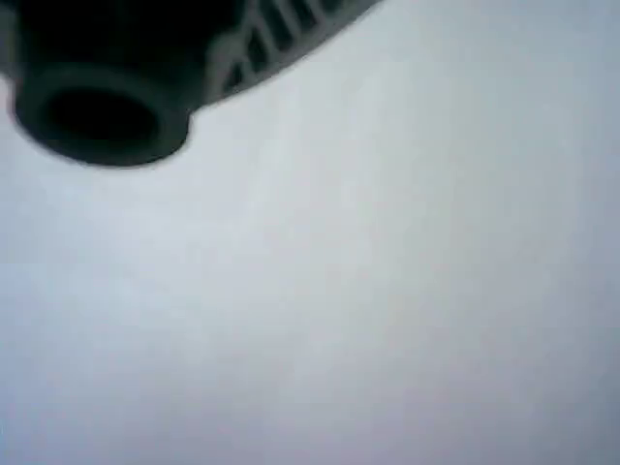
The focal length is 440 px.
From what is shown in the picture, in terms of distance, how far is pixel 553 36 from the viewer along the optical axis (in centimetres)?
19.1

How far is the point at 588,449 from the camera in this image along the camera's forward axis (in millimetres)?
250

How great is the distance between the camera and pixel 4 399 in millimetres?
245

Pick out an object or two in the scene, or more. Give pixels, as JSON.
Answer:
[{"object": "sleeve", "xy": [98, 110]}]

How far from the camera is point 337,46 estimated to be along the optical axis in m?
0.194

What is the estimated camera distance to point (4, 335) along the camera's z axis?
23.5cm

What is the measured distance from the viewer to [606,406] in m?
0.241
